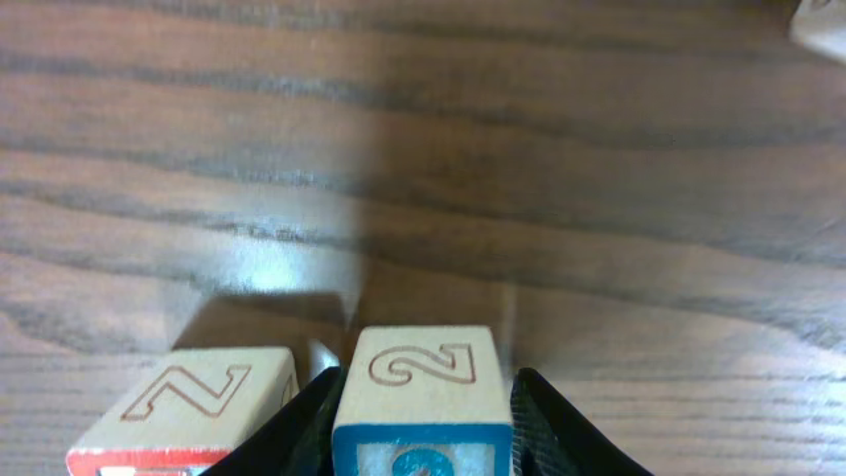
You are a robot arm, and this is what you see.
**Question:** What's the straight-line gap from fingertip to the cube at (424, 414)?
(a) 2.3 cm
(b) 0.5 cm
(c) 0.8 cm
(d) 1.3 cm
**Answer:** a

